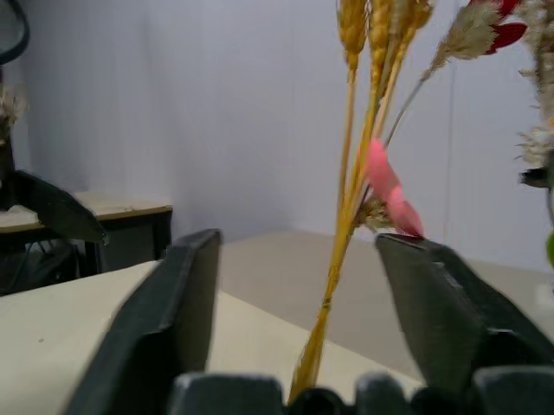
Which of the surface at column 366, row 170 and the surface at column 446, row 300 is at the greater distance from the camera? The surface at column 366, row 170.
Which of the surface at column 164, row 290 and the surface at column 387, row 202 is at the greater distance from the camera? The surface at column 387, row 202.
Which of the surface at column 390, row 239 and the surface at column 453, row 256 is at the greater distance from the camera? The surface at column 390, row 239.
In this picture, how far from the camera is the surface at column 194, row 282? 0.072 m.
